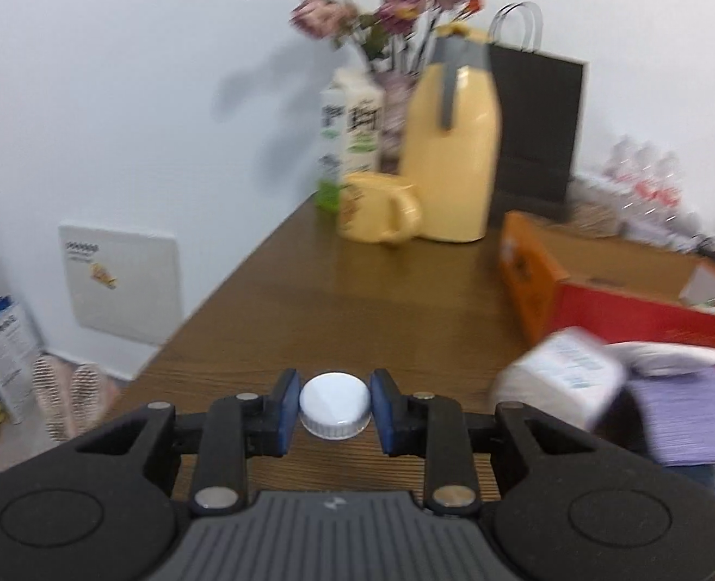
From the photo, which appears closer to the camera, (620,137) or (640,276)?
(640,276)

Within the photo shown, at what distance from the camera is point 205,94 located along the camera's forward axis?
0.769 meters

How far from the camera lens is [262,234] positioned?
88.9 cm

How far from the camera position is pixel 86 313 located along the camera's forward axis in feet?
3.469

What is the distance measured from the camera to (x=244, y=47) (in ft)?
2.362

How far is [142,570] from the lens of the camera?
3.9 cm

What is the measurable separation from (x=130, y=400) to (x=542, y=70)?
0.739 metres

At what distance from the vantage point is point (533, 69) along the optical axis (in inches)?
22.82

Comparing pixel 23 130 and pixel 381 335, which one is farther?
pixel 23 130

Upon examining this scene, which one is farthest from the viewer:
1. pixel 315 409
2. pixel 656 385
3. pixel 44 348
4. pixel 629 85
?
pixel 44 348

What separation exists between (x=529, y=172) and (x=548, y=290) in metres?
0.431

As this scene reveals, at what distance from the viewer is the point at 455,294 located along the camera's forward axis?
16.52 inches

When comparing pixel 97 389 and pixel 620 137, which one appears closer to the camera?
pixel 620 137

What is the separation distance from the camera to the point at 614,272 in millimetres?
486

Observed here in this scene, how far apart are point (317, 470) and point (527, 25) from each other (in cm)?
83.3

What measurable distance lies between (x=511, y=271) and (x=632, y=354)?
22.2cm

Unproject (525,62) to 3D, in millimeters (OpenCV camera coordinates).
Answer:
(297, -390, 579)

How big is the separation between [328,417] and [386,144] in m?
0.588

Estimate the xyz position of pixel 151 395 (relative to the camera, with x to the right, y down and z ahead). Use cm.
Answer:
(-13.1, 6.9, 23.1)

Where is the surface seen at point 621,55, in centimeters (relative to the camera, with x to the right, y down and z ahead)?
(56.3, -48.3, 61.2)

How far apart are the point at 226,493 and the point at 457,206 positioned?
541mm

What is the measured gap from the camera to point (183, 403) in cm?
23.1

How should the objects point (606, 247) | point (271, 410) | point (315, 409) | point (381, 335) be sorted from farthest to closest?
point (606, 247) → point (381, 335) → point (315, 409) → point (271, 410)
